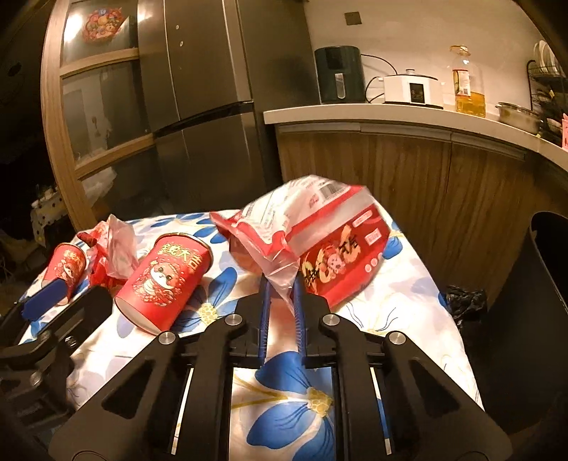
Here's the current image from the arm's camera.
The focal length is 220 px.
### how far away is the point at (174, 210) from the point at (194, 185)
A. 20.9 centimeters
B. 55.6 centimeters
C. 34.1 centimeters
C

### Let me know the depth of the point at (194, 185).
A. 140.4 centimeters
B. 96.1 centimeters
B

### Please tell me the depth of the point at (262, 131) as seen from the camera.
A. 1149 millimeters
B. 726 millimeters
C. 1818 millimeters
B

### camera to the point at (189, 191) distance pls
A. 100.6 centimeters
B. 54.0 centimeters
A

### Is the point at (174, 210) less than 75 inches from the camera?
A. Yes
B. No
A

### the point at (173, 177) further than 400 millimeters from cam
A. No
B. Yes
B

